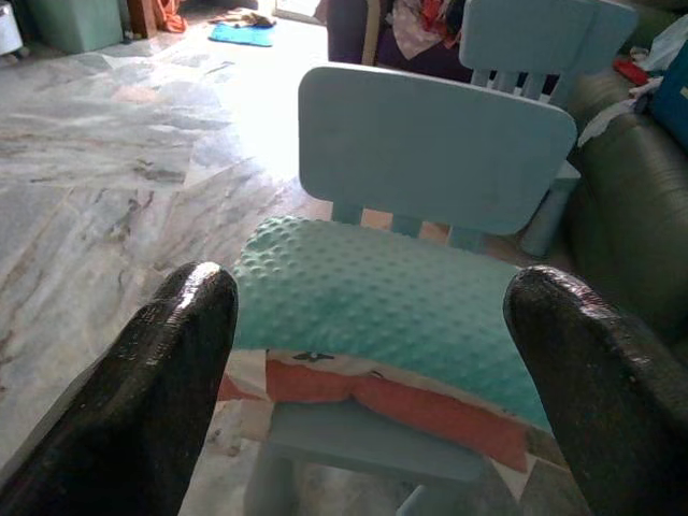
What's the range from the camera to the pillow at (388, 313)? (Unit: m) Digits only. 0.520
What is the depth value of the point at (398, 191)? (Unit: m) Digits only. 0.658
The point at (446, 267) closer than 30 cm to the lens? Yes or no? no
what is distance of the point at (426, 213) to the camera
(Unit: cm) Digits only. 67.2
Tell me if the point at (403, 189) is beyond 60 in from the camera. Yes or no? no
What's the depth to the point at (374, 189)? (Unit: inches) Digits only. 26.0
